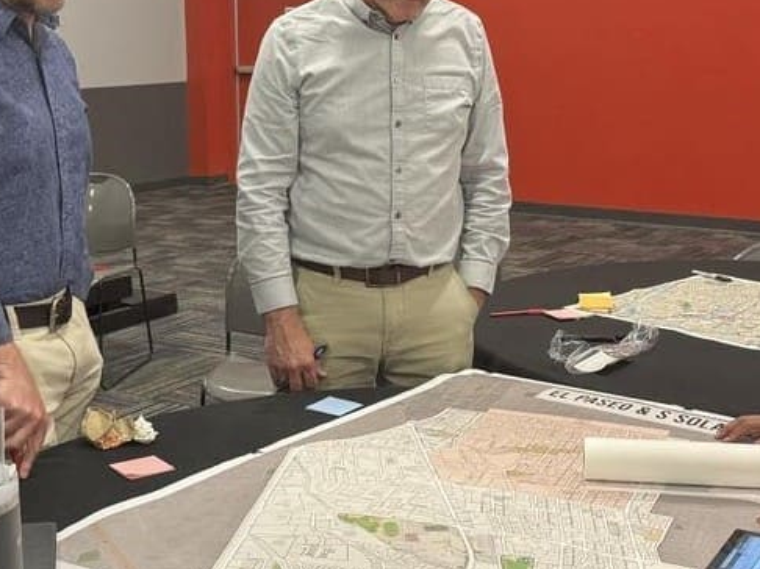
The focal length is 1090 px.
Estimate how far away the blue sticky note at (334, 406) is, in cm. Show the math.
Edges: (306, 407), (363, 406)
True span ≈ 9.1 cm
Span in pixels = √((363 − 306)² + (407 − 406)²) = 57 px
Distance = focal length × true span ÷ span in pixels = 1090 × 9.1 ÷ 57 = 174.0 cm
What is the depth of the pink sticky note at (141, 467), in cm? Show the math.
Edges: (109, 465), (174, 470)
True span ≈ 8.8 cm
Span in pixels = √((174 − 109)² + (470 − 465)²) = 65 px
Distance = focal length × true span ÷ span in pixels = 1090 × 8.8 ÷ 65 = 147.6 cm
